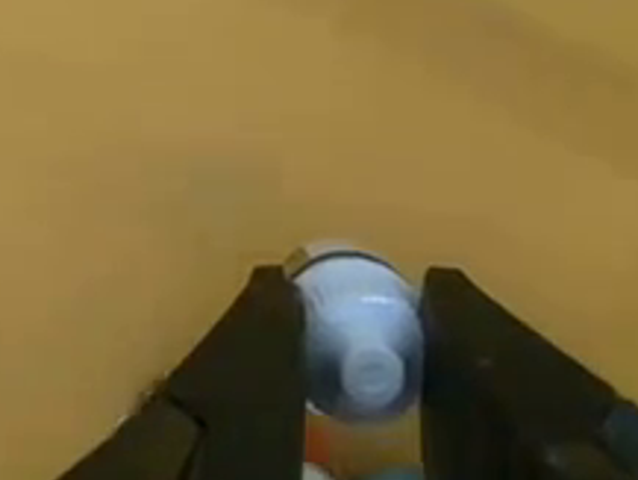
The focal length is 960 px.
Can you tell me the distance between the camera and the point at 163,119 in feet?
0.559

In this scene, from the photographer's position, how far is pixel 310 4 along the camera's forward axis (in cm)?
16.9

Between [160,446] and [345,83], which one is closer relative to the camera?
[160,446]

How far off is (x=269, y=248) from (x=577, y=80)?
6.4 cm

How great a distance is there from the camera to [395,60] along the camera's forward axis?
6.74 inches

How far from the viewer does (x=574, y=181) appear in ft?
0.574

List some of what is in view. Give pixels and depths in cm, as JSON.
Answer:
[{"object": "small food coloring bottle", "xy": [357, 331], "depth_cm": 9.7}]

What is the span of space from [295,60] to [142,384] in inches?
2.55

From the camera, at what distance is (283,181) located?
17.2 centimetres

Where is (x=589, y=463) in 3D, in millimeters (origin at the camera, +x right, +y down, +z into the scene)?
(18, 15, 66)

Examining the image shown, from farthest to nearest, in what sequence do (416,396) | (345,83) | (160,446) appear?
1. (345,83)
2. (416,396)
3. (160,446)

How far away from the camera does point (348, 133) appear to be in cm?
17.2

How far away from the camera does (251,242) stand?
173 mm

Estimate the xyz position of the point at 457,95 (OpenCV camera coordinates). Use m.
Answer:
(0.025, -0.026, 0.172)

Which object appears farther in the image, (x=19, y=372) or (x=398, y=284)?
(x=19, y=372)

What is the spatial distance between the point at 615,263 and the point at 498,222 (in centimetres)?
2.3

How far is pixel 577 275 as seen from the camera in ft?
0.580

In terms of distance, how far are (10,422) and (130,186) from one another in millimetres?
48
